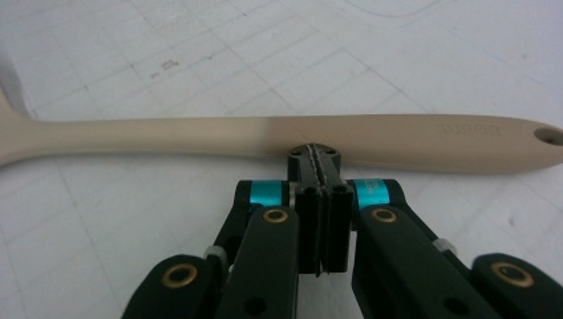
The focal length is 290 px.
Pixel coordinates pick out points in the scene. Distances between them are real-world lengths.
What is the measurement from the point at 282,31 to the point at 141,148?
101mm

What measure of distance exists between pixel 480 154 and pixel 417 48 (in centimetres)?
8.5

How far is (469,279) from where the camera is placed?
0.053 m

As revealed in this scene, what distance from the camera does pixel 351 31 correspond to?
0.533 ft

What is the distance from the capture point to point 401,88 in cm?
14.0

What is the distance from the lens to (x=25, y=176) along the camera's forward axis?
0.115 meters

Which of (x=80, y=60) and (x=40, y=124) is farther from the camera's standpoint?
(x=80, y=60)

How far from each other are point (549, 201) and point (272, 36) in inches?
5.72

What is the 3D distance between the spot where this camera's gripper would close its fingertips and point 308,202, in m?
0.043

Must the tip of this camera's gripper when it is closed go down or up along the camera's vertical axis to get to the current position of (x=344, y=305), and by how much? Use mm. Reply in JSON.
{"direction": "down", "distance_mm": 40}

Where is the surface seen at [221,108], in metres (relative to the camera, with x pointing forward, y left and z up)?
(0.133, 0.028, 0.023)

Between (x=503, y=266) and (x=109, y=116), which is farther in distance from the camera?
(x=109, y=116)

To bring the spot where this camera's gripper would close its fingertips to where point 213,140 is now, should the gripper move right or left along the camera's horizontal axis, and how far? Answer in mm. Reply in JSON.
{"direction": "left", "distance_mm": 34}

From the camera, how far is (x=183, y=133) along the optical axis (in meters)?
0.105

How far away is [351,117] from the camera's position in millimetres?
103

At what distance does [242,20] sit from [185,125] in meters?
0.092

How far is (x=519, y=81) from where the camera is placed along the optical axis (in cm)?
14.3

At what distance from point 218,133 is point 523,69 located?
6.20 inches

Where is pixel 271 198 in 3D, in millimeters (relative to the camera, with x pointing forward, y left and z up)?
(73, 2, -10)

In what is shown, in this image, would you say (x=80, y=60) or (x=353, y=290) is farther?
(x=80, y=60)

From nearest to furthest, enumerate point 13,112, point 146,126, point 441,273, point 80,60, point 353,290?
point 441,273
point 353,290
point 146,126
point 13,112
point 80,60

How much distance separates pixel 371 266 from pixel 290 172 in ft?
0.122

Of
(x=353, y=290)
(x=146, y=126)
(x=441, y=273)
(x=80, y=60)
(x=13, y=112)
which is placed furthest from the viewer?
(x=80, y=60)

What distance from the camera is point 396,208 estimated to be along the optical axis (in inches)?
2.80

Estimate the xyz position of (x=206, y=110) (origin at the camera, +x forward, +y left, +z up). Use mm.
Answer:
(132, 34, 22)

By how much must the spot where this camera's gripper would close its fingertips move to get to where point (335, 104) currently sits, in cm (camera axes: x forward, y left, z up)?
(2.2, -1.6, 3.2)

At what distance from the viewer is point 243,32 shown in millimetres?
162
